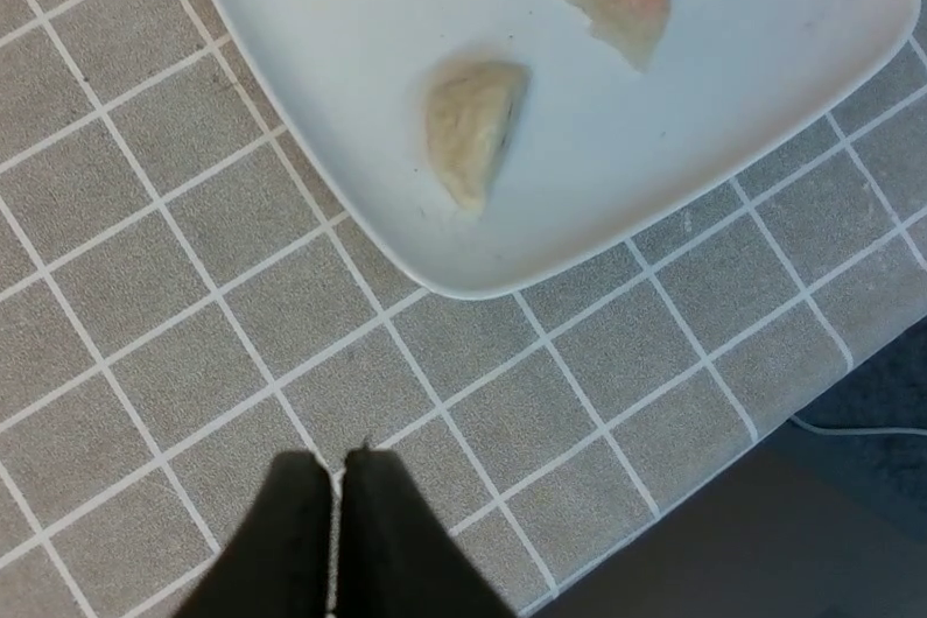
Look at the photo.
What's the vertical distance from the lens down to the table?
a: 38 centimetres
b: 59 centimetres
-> a
